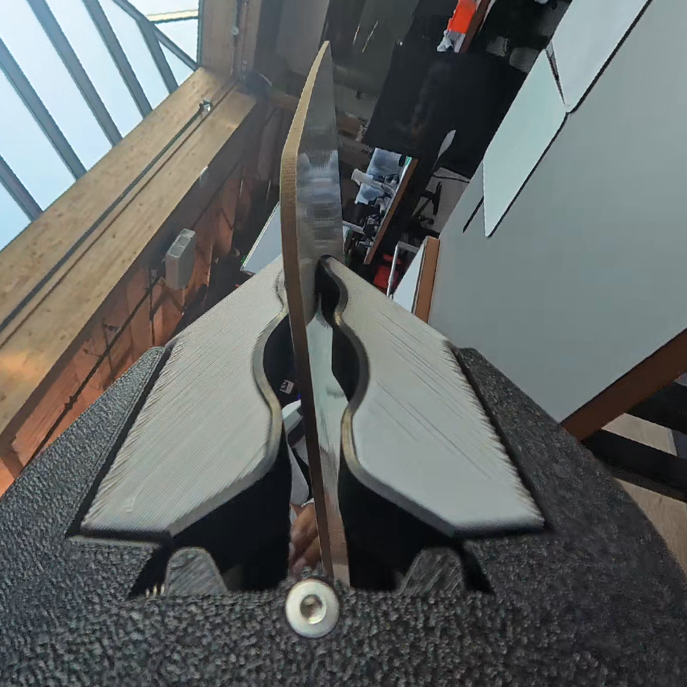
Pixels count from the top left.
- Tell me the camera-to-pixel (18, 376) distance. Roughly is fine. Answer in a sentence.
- From the lens, pixel (18, 376) is about 386 cm away.
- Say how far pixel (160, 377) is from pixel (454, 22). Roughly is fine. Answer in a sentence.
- As the crow flies, pixel (160, 377) to pixel (454, 22) is 221 cm.
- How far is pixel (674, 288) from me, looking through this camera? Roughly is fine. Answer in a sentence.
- Pixel (674, 288) has a depth from the camera of 36 cm.
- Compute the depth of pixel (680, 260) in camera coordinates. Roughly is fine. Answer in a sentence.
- Pixel (680, 260) has a depth from the camera of 36 cm.
